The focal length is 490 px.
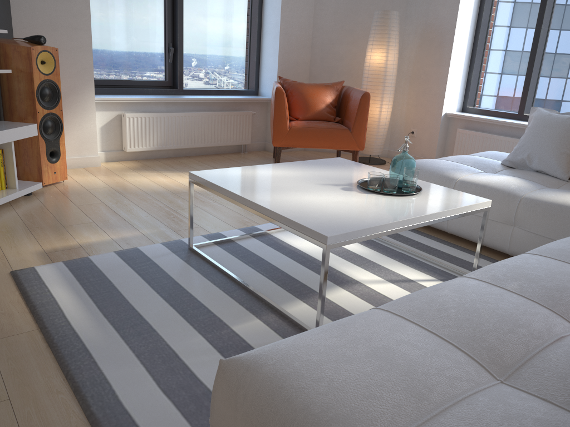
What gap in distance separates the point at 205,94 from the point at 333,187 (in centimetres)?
322

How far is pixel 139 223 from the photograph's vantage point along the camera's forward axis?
10.2 ft

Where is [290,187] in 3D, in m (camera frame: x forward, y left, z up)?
(2.41, -0.03, 0.13)

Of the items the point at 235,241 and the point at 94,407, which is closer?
the point at 94,407

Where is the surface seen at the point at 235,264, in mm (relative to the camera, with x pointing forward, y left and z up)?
(2549, 257, -266)

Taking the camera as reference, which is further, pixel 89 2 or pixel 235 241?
pixel 89 2

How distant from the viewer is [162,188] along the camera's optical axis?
12.7 feet

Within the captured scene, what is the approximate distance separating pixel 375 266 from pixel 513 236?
812mm

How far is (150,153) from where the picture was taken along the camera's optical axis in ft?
16.0

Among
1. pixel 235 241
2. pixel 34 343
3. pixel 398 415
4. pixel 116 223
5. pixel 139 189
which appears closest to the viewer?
pixel 398 415

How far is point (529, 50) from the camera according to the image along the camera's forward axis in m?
4.78

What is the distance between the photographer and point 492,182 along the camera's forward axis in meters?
2.91

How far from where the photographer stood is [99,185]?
3.85m

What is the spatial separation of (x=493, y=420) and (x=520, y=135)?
14.1 ft

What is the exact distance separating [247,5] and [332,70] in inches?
45.8

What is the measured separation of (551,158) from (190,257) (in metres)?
2.32

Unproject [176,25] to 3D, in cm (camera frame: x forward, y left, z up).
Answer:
(492, 108, 187)

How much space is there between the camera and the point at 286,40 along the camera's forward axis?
531cm

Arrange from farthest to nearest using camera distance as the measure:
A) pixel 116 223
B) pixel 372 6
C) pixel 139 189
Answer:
pixel 372 6, pixel 139 189, pixel 116 223

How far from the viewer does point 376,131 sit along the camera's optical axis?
5.21 metres

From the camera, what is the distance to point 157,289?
2.24 meters

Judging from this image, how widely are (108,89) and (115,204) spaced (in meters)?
1.72

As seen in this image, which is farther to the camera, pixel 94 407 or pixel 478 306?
pixel 94 407
